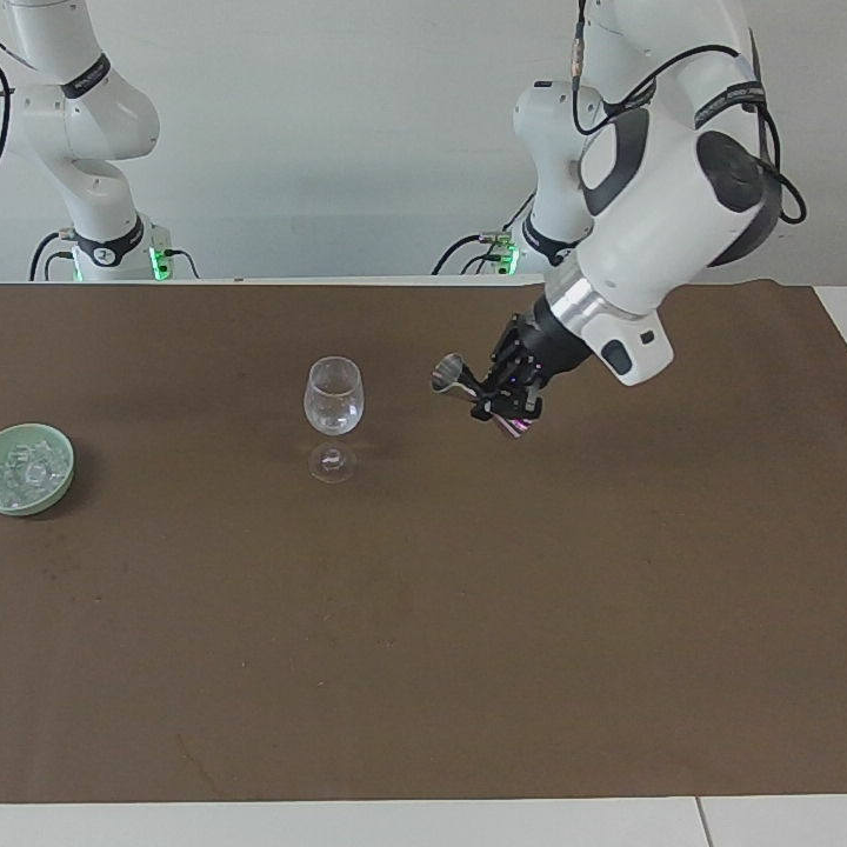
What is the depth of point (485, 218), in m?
1.91
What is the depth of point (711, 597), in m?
0.93
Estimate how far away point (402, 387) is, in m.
1.12
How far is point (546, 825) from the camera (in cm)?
77.4
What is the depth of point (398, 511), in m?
0.99
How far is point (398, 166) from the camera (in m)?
1.77
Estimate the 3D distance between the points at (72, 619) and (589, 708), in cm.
63.3
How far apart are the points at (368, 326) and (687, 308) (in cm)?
54.4
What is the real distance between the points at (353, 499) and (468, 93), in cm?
108.9
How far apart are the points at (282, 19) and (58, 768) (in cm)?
141.1
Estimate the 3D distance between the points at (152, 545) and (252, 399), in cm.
27.1
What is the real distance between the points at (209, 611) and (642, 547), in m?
0.58
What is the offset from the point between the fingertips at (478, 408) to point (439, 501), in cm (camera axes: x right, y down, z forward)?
-1.8, 12.5, 18.4
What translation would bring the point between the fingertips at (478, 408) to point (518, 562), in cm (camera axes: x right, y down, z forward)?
7.8, 20.0, 13.1
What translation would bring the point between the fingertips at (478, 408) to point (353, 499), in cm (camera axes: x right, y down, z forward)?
-13.7, 12.2, 18.3
